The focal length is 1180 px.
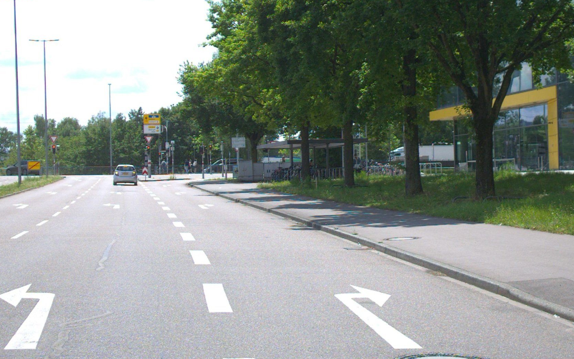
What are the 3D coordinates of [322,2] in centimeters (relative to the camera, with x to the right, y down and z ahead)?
(115, -579, 3896)

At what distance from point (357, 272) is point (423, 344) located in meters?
6.99

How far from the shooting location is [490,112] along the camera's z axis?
35763mm

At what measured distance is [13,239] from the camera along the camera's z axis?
2422 cm

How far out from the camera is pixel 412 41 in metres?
41.0

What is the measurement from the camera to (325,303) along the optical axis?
13392 millimetres

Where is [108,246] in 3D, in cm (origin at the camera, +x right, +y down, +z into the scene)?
(-330, 124, 2193)

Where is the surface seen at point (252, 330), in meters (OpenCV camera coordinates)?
(-0.32, 1.40, 11.06)

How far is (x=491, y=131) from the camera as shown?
35.7 meters

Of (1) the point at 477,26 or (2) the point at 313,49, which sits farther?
(2) the point at 313,49

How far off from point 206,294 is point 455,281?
3952 millimetres

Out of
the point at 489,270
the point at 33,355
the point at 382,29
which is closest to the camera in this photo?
the point at 33,355

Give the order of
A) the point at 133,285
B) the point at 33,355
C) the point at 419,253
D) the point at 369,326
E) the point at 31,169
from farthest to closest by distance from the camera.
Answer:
the point at 31,169, the point at 419,253, the point at 133,285, the point at 369,326, the point at 33,355

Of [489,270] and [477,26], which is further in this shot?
[477,26]

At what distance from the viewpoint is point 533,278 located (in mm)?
15171

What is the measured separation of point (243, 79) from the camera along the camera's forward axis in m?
66.1

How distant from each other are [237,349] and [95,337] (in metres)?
1.47

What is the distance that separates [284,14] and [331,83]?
15.2ft

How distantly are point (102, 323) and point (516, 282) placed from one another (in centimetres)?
578

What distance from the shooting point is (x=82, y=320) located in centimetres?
1157

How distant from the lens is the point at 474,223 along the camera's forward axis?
27.1 metres

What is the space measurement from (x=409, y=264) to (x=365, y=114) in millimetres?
26915

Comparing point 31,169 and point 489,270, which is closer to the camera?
point 489,270
